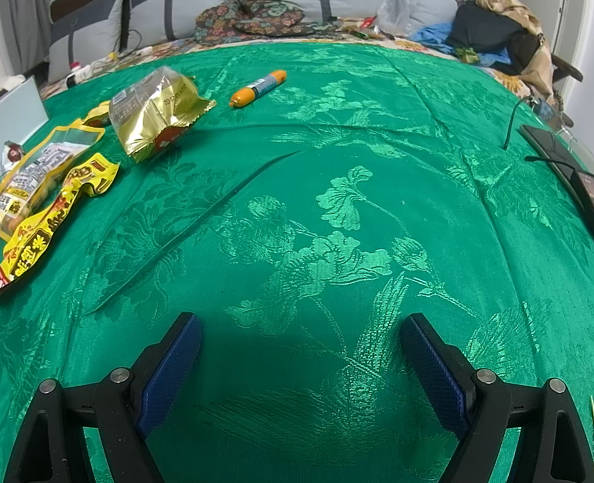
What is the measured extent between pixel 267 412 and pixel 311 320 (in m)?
0.045

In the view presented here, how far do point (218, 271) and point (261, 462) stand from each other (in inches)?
3.60

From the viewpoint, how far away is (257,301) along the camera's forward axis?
128 mm

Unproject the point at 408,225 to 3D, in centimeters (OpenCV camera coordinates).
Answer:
(6.4, -0.9, 15.4)

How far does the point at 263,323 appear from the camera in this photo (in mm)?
121

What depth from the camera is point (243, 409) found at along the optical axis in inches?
3.82

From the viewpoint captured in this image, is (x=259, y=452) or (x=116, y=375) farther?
(x=259, y=452)

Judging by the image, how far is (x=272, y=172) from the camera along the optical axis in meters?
0.184

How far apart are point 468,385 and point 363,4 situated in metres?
1.319

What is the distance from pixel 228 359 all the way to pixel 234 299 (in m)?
0.029

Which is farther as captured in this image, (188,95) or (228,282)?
(188,95)

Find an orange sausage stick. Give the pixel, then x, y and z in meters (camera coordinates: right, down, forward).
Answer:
(258, 88), at (-0.039, -0.157, 0.258)

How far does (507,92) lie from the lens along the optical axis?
342 millimetres

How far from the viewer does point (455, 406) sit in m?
0.061

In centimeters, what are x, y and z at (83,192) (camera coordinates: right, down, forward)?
(-17.3, -3.9, 18.0)

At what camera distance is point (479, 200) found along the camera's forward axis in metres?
0.166

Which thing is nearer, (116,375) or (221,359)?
(116,375)

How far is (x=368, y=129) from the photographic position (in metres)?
0.219
